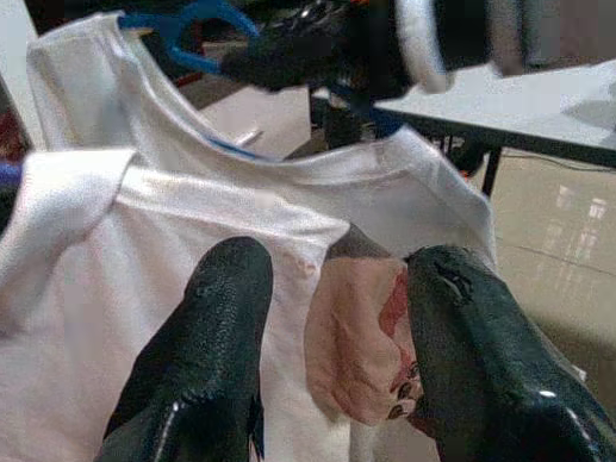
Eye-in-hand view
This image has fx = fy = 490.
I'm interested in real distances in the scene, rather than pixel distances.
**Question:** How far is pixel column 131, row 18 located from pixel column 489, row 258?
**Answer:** 270 millimetres

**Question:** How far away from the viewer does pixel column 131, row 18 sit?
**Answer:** 309 millimetres

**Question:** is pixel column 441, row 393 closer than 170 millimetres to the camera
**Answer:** yep

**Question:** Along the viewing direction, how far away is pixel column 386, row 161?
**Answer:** 277 millimetres

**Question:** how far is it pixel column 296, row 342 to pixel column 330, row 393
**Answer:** 47 millimetres

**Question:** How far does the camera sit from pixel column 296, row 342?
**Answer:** 264 millimetres

